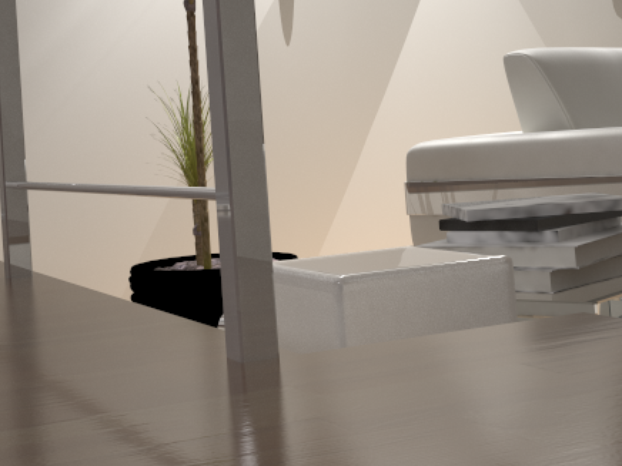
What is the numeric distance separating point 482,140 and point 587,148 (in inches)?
8.1

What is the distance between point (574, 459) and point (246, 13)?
0.42 meters

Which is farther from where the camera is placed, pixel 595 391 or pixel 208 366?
pixel 208 366

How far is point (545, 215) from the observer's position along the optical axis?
1.59 m

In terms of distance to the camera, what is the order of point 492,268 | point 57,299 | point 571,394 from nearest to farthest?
point 571,394
point 492,268
point 57,299

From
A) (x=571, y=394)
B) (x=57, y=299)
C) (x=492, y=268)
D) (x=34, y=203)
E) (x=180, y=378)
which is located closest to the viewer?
(x=571, y=394)

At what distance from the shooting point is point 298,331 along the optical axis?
121 centimetres

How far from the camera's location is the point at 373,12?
11.6 ft

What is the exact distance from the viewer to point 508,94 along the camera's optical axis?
3732 mm

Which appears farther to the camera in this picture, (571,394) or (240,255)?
(240,255)

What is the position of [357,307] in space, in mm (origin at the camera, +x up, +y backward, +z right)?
(-65, -1136, 41)

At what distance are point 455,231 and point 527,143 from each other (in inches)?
23.2

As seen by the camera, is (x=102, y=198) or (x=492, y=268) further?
(x=102, y=198)

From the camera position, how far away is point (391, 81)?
140 inches

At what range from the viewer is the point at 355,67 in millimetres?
3506

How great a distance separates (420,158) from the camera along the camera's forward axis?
230 cm

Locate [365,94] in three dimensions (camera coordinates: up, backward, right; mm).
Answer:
(393, -3522, 155)

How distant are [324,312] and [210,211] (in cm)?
220

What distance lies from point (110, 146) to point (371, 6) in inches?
34.2

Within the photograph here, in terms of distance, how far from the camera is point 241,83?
882 millimetres

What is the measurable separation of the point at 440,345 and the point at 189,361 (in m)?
0.18

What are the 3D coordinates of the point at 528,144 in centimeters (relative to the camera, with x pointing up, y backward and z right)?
(15, -216, 37)

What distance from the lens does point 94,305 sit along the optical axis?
1.25 m
